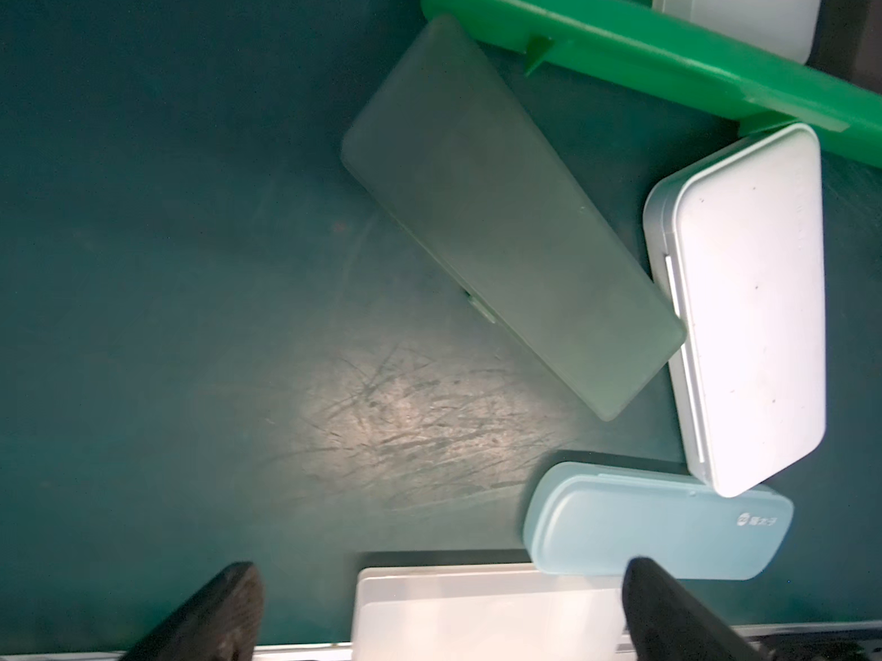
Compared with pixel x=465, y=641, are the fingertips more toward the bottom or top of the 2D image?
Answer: The fingertips are closer to the top edge than pixel x=465, y=641.
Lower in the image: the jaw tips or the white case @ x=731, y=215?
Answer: The jaw tips are lower in the image.
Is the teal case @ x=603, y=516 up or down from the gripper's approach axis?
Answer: Shift down.
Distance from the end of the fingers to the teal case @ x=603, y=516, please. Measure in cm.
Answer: Something like 20.0 cm.
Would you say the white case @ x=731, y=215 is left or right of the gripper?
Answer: Right, I think.
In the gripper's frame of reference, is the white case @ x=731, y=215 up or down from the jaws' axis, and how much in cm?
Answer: Should be 5.4 cm up.
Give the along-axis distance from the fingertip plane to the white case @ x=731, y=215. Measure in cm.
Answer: About 13.5 cm along the axis.
